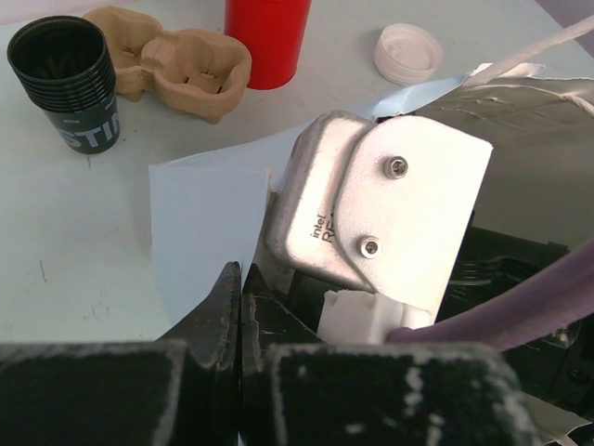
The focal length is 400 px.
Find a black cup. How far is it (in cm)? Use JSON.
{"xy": [58, 50], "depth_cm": 41.0}
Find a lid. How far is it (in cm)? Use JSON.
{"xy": [407, 55], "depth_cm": 56.3}
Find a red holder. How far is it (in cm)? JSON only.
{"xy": [265, 22], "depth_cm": 45.3}
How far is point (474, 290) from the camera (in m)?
0.15
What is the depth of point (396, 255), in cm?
9.5
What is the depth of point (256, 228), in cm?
13.0
